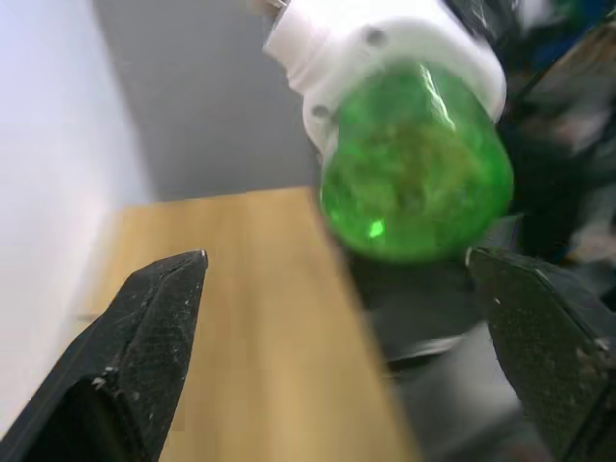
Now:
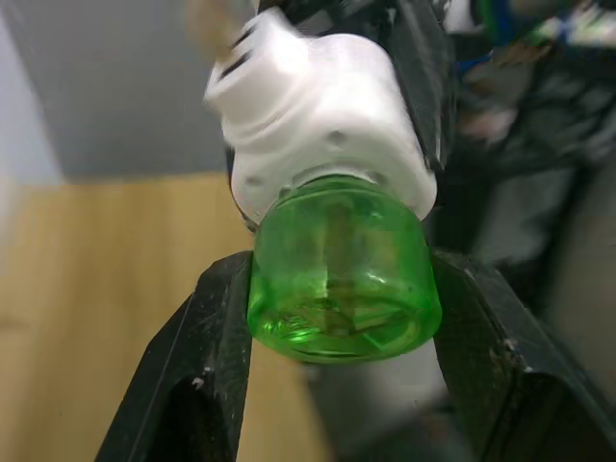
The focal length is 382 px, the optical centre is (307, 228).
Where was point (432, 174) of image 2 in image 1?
moved
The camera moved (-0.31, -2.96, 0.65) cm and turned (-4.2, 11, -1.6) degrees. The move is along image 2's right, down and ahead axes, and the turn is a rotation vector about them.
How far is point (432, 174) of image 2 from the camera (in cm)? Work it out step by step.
Same point in image 1: it moved, so can't triangulate
Depth by eye: about 9.6 cm
